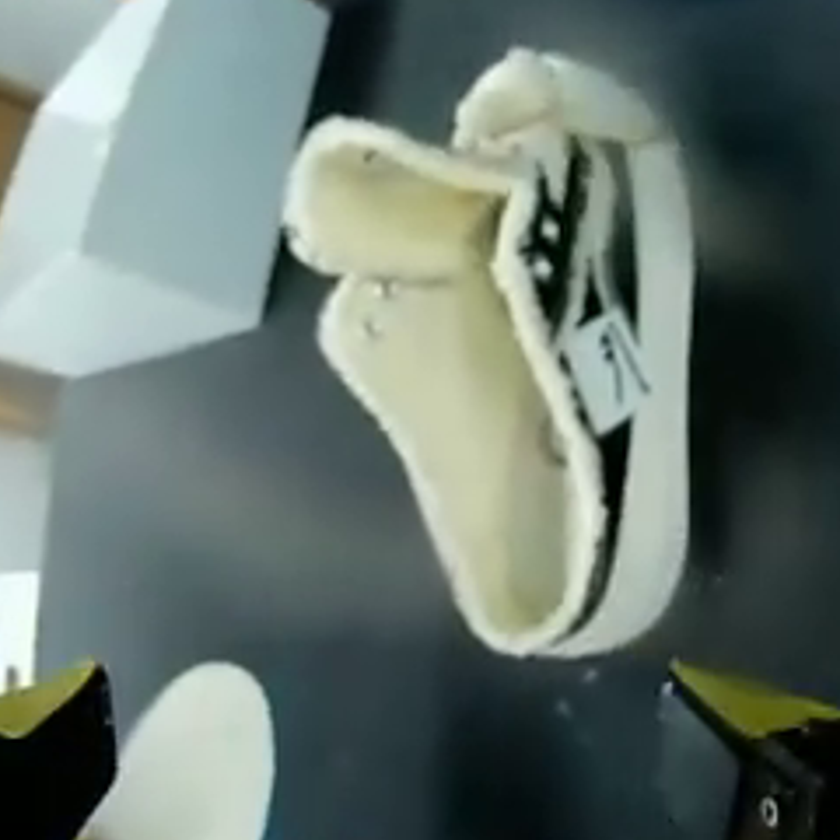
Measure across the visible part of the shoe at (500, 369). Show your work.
Physical span ≈ 12.5 cm
Endpoints: (370, 409), (688, 312)
Span in the image = √((688 − 370)² + (409 − 312)²) = 332 px
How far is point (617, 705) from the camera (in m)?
0.254
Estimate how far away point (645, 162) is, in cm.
26.6
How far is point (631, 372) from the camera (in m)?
0.238
